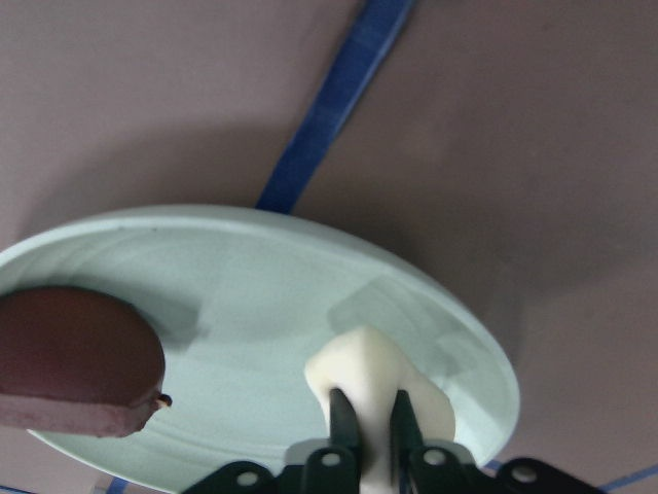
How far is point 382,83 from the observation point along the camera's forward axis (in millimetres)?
114

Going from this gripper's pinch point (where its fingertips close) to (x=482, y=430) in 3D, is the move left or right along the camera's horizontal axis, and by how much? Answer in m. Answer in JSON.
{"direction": "right", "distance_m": 0.046}

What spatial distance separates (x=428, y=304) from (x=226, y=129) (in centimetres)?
8.2

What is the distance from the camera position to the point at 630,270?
0.150 m

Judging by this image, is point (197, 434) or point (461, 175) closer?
point (461, 175)

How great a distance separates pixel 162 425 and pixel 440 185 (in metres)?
0.185

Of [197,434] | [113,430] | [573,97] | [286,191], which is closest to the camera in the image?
[573,97]

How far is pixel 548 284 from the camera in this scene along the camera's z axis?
0.516ft

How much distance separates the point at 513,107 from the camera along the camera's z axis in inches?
4.55

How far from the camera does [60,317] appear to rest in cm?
15.1

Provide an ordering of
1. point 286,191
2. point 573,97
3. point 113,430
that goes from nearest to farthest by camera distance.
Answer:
point 573,97 → point 286,191 → point 113,430

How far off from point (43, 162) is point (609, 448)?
0.270 m

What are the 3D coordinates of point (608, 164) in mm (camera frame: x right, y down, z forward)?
(72, -22, 125)

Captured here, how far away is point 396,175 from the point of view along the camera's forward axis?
0.131m

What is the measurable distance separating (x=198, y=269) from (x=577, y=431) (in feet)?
0.626

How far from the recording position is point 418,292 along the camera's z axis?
15.2 cm

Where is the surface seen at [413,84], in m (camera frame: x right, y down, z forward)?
(0.019, -0.038, 0.113)

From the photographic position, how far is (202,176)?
5.35 inches

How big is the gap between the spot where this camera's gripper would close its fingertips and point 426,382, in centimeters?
2.5

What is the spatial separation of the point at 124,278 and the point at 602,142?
15.0 centimetres

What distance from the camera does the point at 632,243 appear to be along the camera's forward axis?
142 mm

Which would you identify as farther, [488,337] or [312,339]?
[312,339]

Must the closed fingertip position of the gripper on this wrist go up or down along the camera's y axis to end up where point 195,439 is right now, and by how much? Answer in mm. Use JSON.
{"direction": "down", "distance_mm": 40}

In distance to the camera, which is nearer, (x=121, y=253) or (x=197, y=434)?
(x=121, y=253)

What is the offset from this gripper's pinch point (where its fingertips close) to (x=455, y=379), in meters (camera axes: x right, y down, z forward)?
(0.034, -0.009, 0.017)

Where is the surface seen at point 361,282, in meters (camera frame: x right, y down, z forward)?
(0.009, 0.012, 0.155)

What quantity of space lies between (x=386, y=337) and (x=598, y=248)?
0.243 ft
